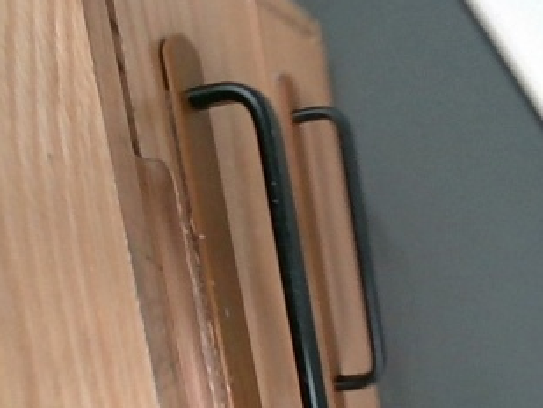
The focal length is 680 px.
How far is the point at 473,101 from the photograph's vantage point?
1.632 feet

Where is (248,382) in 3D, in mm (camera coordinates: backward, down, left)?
(-258, 70, 9)

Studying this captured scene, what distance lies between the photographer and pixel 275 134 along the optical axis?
25.4 centimetres

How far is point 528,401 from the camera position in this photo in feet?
1.63

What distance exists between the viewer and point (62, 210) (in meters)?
0.21

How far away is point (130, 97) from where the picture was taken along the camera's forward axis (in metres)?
0.22

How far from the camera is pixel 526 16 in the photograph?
48.2 cm

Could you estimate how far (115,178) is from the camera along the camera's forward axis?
205mm

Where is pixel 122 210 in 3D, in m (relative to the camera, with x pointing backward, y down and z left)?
(-0.206, 0.002, 0.045)

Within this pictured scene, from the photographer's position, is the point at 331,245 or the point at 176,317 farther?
the point at 331,245

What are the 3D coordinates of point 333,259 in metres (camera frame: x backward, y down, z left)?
(-0.422, 0.035, -0.038)

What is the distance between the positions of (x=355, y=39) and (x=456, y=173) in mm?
124

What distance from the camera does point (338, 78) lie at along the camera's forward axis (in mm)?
526

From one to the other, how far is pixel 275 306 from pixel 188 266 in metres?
0.07

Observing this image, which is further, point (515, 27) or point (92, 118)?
point (515, 27)

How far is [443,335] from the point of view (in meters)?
0.51

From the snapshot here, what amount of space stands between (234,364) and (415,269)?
293 millimetres

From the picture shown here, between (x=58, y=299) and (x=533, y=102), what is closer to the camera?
(x=58, y=299)

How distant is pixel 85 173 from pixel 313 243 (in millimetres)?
204

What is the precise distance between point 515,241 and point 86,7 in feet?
1.24

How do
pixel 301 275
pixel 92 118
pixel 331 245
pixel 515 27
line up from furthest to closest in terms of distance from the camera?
1. pixel 515 27
2. pixel 331 245
3. pixel 301 275
4. pixel 92 118

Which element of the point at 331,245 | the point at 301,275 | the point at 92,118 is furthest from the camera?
the point at 331,245
